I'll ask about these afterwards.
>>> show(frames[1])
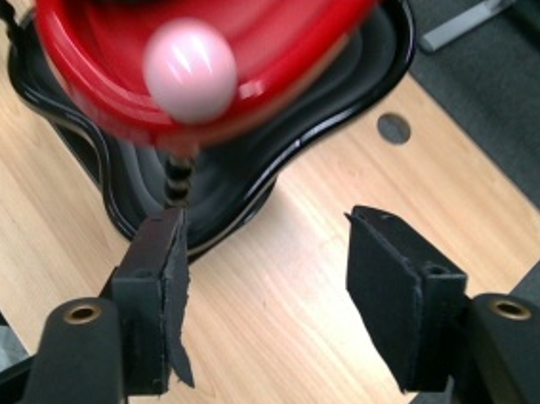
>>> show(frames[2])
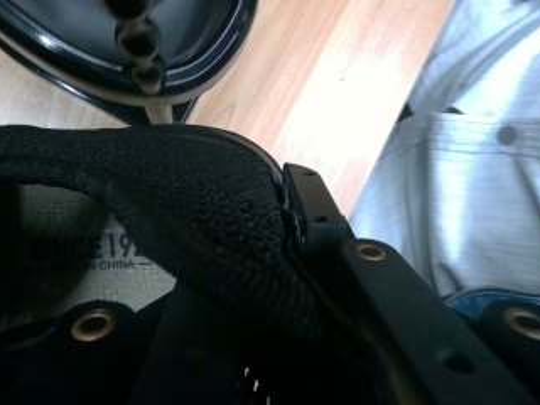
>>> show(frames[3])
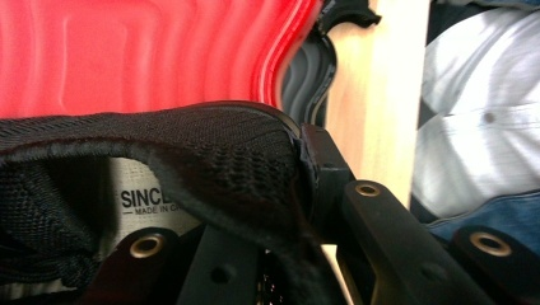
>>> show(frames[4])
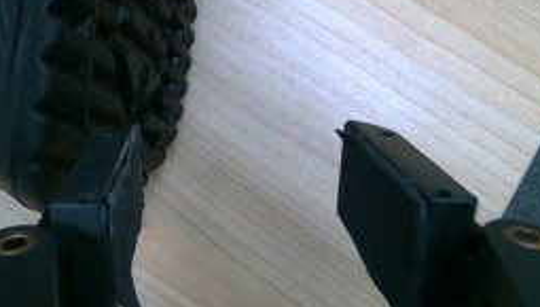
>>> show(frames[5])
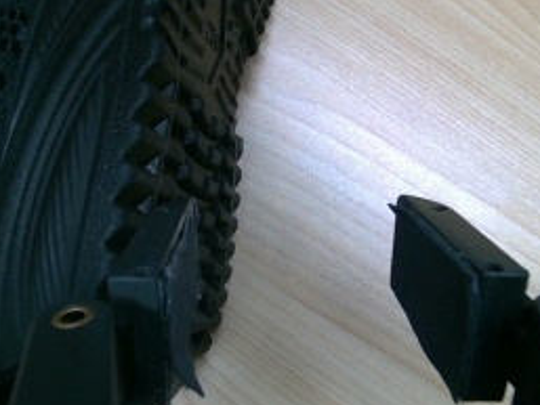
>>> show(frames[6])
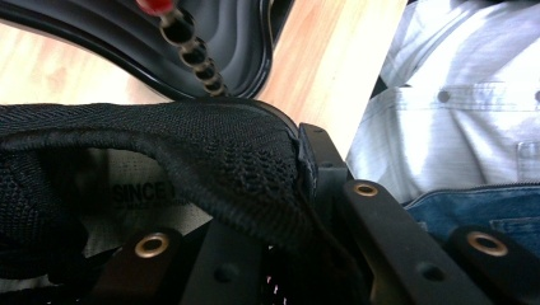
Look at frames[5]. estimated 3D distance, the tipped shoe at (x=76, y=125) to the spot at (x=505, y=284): 89mm.
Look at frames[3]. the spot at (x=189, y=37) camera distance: 198mm.
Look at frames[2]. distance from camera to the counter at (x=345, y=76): 304mm.
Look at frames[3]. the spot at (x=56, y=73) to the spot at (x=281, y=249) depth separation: 120mm.
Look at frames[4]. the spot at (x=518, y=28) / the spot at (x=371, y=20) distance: 59mm.
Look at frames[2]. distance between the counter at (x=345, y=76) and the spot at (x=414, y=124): 112mm.
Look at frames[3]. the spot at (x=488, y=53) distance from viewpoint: 437mm.
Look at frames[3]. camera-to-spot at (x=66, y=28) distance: 178mm.
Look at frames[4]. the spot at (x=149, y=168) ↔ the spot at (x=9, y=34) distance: 75mm.
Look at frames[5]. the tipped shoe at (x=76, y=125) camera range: 99mm.
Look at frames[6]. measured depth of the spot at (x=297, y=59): 390mm.
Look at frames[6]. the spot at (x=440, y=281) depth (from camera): 50mm.
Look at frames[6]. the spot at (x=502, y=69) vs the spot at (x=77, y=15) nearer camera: The spot at (x=77, y=15).
